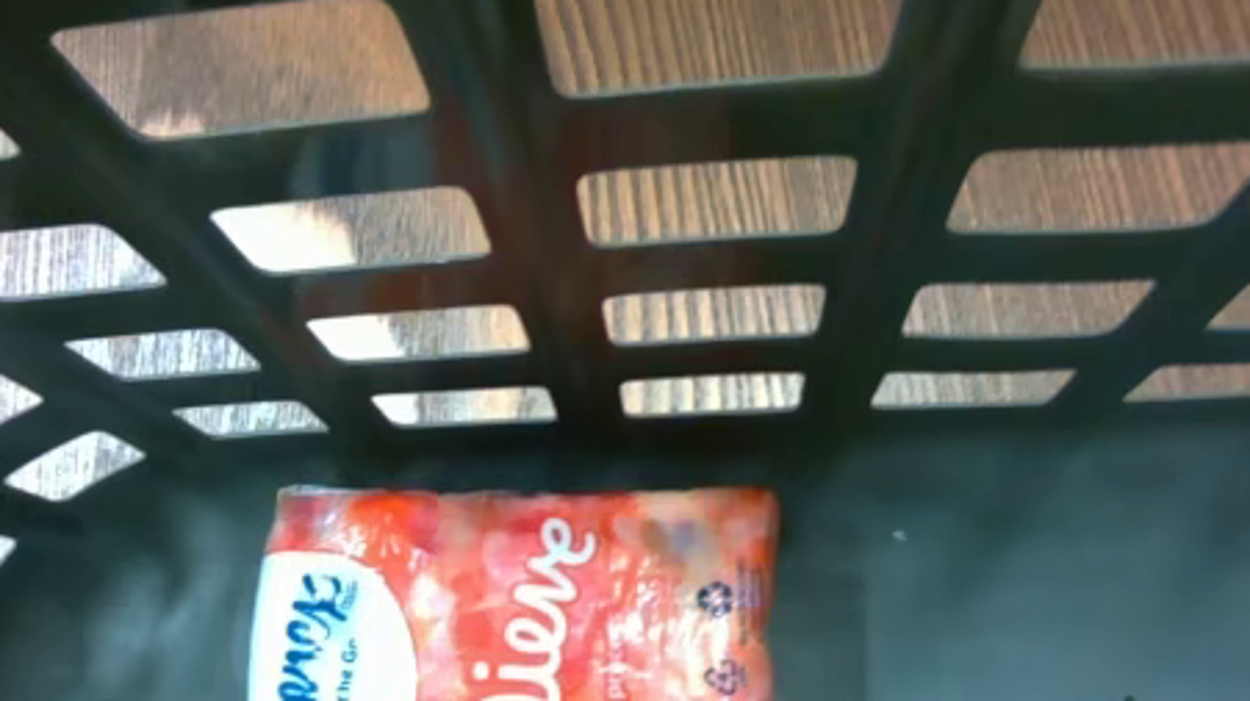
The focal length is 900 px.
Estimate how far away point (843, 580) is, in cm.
14.6
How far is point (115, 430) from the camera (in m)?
0.134
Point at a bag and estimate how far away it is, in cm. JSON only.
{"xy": [508, 694], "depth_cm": 11.5}
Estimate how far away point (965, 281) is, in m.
0.100
